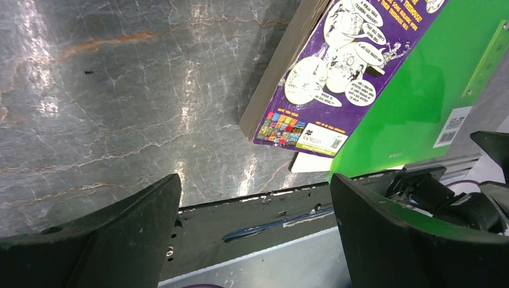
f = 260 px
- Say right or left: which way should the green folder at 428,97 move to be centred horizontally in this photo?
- Left
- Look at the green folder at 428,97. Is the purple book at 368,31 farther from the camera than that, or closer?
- Closer
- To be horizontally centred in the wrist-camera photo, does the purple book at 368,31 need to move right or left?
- Left
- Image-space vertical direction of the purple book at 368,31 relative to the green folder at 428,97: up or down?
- Up
